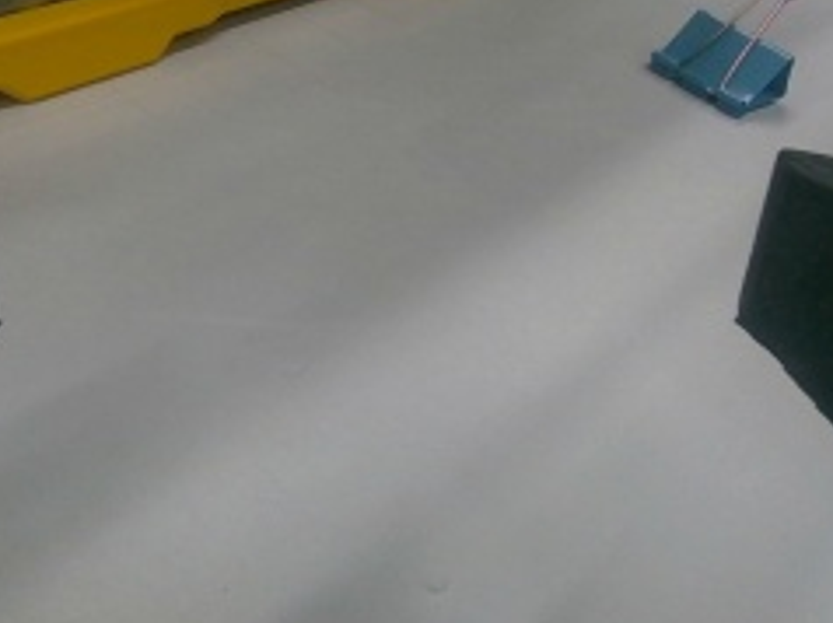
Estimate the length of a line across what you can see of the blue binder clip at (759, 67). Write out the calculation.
Actual size ≈ 3.5 cm
Endpoints: (729, 17), (776, 95)
Size in the image = √((776 - 729)² + (95 - 17)²) = 91 px
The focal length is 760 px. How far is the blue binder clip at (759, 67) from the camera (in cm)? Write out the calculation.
Distance from the camera = focal length · actual size / size in the image = 760 · 3.5 / 91 = 29.2 cm
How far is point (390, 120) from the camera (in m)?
0.258
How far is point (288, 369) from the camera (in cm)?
17.1
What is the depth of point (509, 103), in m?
0.273
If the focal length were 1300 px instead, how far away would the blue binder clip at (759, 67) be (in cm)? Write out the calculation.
Distance from the camera = focal length · actual size / size in the image = 1300 · 3.5 / 91 = 50.0 cm
